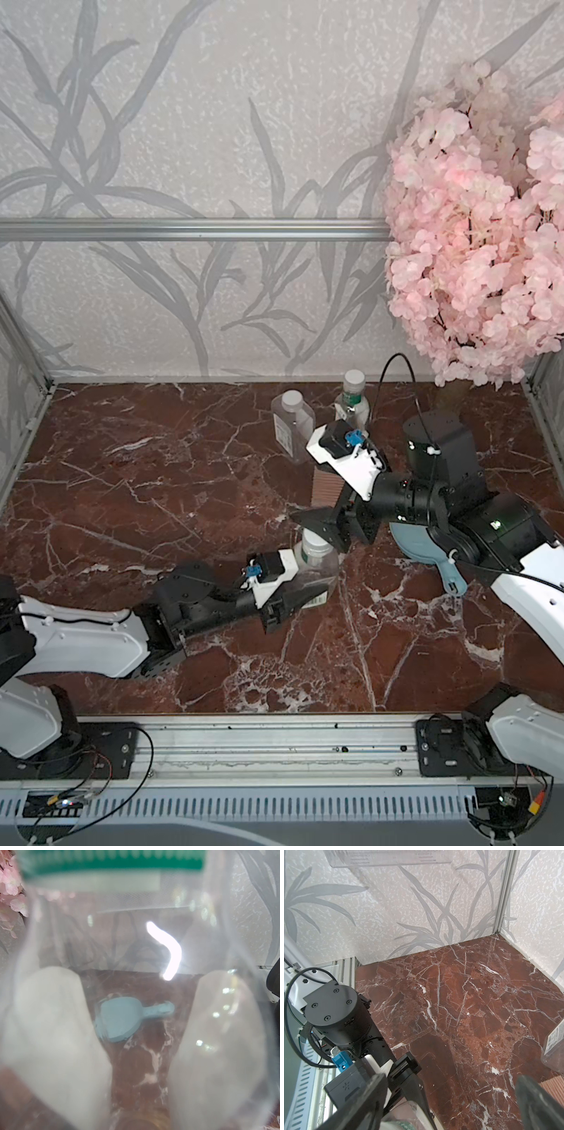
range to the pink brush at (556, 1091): 0.32 m
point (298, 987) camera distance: 0.27 m
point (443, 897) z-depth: 0.67 m
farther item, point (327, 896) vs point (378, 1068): point (327, 896)
